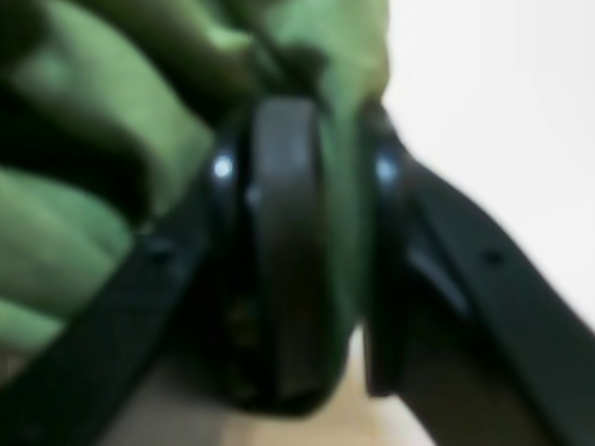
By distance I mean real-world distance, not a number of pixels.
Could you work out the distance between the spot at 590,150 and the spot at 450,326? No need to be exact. 0.22 m
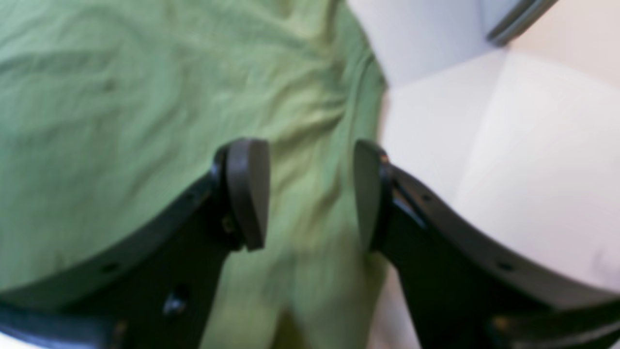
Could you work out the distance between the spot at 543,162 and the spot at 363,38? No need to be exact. 0.19 m
